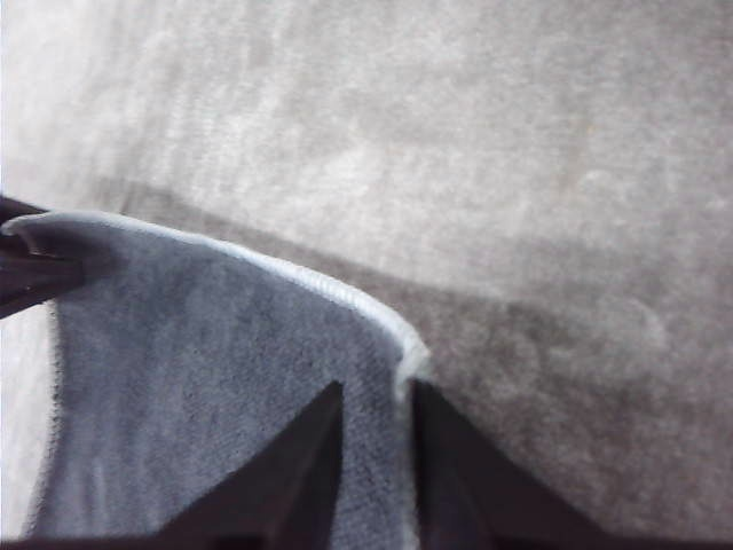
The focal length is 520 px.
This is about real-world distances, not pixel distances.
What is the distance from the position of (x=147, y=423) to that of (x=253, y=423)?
0.224 ft

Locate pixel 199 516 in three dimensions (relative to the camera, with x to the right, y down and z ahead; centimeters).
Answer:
(-2.4, 3.3, 7.1)

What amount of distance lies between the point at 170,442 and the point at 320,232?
101 millimetres

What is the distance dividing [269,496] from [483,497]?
0.102 feet

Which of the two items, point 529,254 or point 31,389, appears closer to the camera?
point 529,254

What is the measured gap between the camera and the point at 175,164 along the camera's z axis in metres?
0.239

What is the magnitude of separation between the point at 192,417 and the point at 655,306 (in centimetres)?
15.4

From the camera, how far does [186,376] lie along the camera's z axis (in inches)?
7.54

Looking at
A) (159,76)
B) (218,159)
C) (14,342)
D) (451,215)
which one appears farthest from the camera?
(14,342)

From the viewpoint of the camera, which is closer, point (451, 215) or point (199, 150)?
point (451, 215)

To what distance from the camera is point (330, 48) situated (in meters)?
0.173

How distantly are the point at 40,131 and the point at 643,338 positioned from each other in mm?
461

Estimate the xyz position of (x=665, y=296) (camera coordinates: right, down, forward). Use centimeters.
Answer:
(5.3, 0.4, 9.5)

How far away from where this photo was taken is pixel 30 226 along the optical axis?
21.7 centimetres

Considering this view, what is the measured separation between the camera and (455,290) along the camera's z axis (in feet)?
0.412

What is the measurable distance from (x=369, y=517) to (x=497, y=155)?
0.303 ft

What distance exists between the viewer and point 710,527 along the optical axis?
0.278 ft

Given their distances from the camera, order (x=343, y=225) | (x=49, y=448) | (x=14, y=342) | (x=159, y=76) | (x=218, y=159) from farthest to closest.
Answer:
1. (x=14, y=342)
2. (x=49, y=448)
3. (x=159, y=76)
4. (x=218, y=159)
5. (x=343, y=225)

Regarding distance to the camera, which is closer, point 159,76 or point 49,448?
point 159,76

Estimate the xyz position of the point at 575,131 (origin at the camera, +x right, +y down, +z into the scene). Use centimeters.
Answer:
(4.2, -3.0, 11.1)

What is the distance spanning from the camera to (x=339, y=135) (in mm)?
163

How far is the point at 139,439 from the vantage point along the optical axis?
20.9cm

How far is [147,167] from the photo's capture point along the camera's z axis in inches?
10.23
